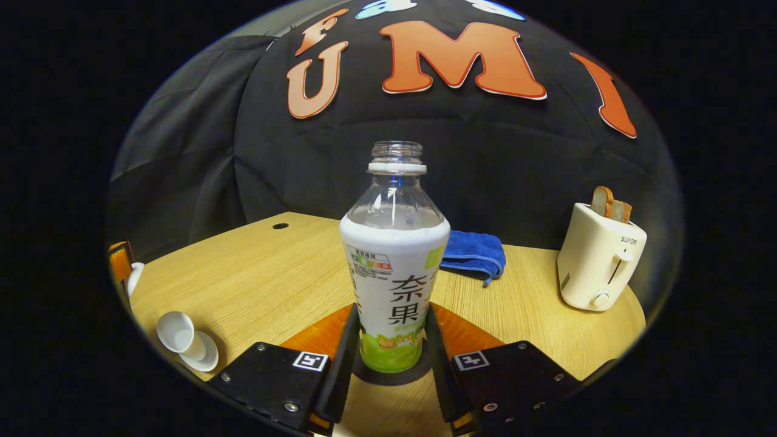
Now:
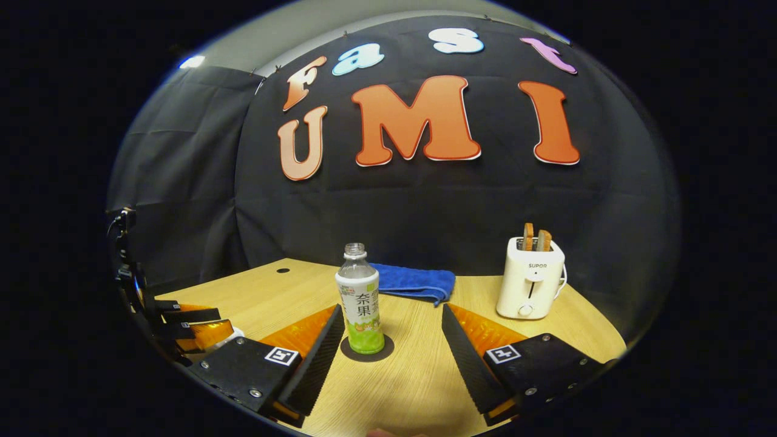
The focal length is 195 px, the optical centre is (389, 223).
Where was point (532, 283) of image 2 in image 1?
[618, 263]
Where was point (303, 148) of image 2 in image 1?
[314, 83]
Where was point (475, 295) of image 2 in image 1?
[528, 273]
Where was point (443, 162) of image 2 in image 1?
[501, 97]
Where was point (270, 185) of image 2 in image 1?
[274, 129]
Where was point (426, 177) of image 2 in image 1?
[477, 111]
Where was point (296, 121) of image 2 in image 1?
[309, 60]
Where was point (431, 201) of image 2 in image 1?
[484, 141]
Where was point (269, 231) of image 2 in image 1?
[270, 182]
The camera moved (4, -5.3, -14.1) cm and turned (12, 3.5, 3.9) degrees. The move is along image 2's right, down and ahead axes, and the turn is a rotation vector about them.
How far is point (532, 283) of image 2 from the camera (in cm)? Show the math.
Match in image 1: (618, 263)
Lens distortion: too large to triangulate
Depth by eye ≈ 25.0 cm
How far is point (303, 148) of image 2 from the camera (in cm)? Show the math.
Match in image 1: (314, 83)
Lens distortion: too large to triangulate
Depth by eye ≈ 61.3 cm
